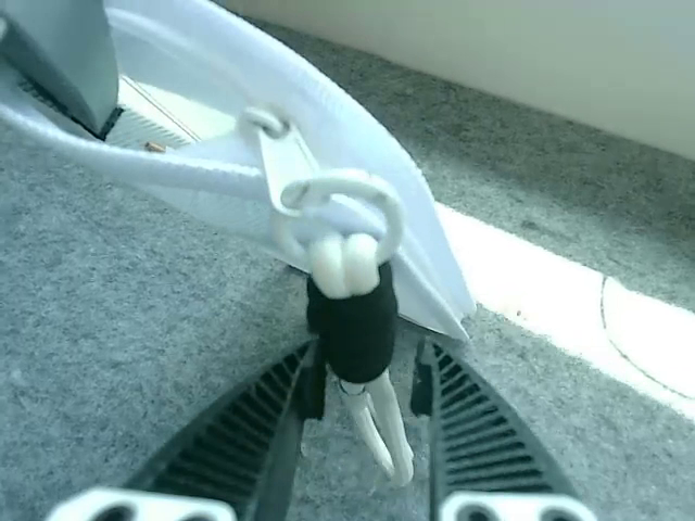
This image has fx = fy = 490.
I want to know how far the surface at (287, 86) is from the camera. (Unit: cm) 12.0
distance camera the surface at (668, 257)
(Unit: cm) 31.4
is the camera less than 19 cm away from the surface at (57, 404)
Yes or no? No.
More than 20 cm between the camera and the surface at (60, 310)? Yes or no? Yes.
